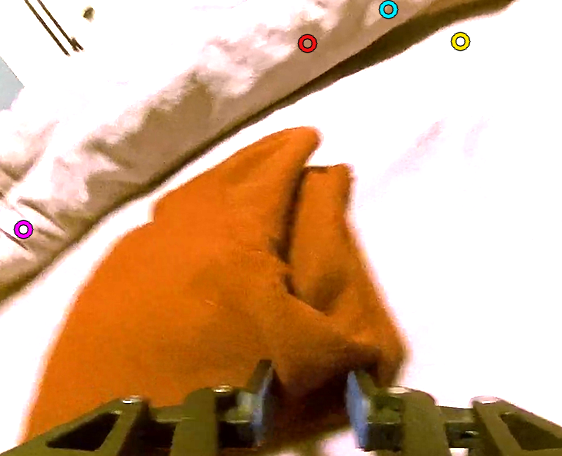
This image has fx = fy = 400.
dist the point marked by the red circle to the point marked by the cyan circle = 10.3 cm
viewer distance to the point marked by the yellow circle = 36.3 cm
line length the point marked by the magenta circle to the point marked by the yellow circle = 65.4 cm
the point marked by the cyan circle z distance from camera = 41.2 cm
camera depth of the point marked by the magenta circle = 56.7 cm
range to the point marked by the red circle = 43.6 cm
